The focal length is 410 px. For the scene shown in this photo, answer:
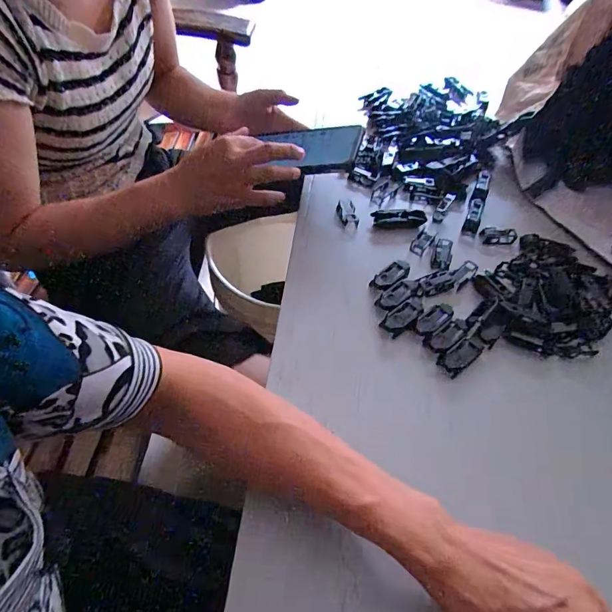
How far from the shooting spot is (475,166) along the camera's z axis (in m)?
0.574

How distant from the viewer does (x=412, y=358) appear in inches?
16.11

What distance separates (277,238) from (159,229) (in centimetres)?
41.8

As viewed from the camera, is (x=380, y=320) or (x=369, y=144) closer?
(x=380, y=320)

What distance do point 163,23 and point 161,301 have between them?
382 millimetres

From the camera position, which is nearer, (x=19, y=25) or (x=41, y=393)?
(x=41, y=393)

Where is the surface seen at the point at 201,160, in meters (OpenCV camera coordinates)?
(-0.118, -0.163, 0.462)

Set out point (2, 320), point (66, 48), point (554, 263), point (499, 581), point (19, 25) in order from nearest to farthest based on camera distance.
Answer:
point (2, 320), point (499, 581), point (19, 25), point (66, 48), point (554, 263)

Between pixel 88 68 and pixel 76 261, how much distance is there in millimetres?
213

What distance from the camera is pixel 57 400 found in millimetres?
228

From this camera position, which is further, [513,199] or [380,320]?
[513,199]

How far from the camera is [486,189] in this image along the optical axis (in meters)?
0.564

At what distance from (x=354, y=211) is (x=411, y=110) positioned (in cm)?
26.5

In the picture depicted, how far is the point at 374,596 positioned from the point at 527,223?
0.451m

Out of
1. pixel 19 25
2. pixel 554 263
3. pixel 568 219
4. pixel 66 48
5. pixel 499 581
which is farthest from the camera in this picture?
pixel 568 219

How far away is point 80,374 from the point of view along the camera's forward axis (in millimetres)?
233

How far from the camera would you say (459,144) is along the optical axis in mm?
597

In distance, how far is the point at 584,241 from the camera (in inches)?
20.29

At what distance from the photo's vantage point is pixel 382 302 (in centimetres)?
43.3

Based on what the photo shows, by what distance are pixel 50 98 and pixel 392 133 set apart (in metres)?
0.438

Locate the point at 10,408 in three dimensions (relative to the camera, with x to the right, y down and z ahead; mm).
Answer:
(-154, 53, 215)

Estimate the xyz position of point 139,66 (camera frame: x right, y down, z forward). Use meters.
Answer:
(-0.213, -0.305, 0.525)

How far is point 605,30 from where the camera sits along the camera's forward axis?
49.9 cm
